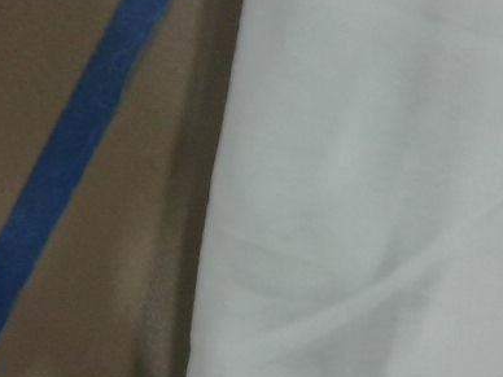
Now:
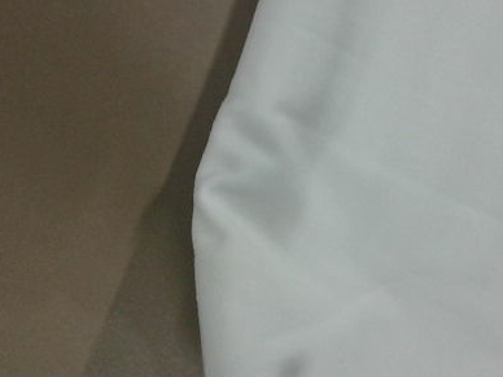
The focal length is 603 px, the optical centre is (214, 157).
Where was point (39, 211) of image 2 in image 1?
out of view
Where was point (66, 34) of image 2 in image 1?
out of view
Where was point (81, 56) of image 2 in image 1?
out of view
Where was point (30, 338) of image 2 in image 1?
out of view
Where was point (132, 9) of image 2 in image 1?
out of view
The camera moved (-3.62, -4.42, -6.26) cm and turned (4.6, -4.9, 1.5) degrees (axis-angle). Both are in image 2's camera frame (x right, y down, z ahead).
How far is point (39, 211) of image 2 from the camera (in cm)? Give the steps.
Same point in image 1: out of view, so can't triangulate
Depth ≈ 17.4 cm
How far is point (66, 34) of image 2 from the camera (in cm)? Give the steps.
Same point in image 1: out of view, so can't triangulate
Depth ≈ 16.9 cm
